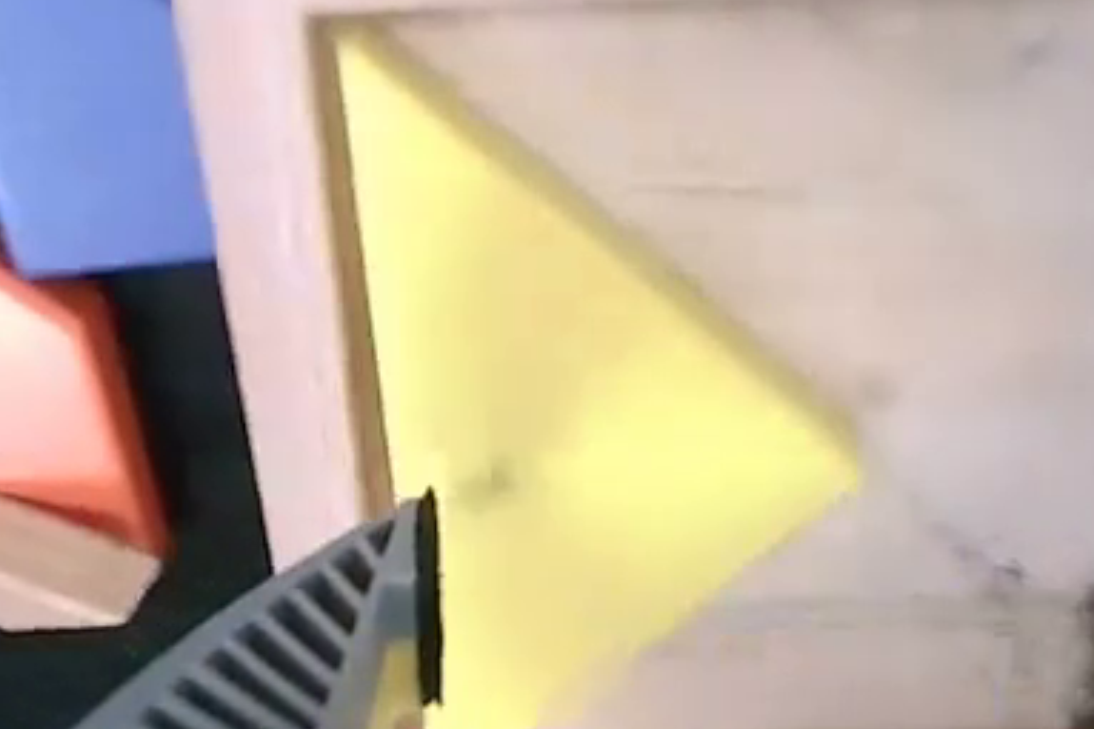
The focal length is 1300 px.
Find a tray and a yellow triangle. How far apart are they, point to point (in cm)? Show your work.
Tray: pixel (238, 247), depth ≈ 12.1 cm
Yellow triangle: pixel (564, 450), depth ≈ 13.1 cm
Gap in the image plane ≈ 3.7 cm
Depth gap = 13.1 - 12.1 = 1.0 cm
Distance = sqrt(gap in the image plane^2 + depth gap^2) = sqrt(3.7^2 + 1.0^2) = 3.8 cm
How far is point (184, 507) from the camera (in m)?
0.149
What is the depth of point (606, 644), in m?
0.145
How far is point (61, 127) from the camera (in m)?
0.120
